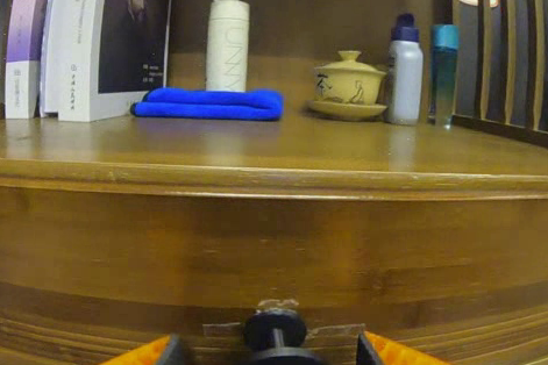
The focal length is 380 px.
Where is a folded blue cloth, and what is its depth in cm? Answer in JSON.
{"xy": [208, 105], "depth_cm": 32.1}
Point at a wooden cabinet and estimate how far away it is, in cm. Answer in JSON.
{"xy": [260, 235], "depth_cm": 13.8}
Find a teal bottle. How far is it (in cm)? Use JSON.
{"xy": [442, 66], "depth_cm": 39.2}
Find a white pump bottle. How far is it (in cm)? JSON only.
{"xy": [229, 31], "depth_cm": 35.2}
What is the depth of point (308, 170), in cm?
14.2
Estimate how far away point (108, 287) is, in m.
0.138
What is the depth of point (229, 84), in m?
0.364
